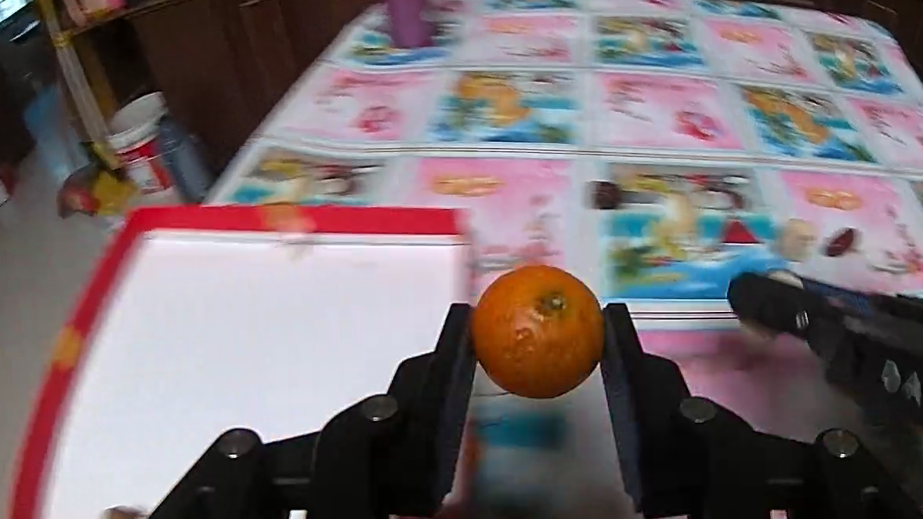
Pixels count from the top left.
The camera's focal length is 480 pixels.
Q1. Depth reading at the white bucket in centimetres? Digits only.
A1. 129.4

